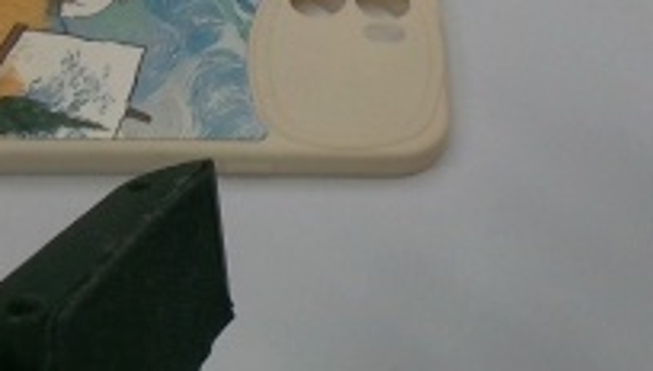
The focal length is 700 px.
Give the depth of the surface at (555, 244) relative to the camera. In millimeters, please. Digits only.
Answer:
192
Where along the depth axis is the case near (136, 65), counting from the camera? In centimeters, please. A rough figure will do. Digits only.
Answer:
21
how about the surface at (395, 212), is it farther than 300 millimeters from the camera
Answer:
No
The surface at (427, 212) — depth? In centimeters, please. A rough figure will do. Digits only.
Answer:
20
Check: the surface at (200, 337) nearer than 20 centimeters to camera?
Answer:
Yes
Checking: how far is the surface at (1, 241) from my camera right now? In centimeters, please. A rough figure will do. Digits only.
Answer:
20
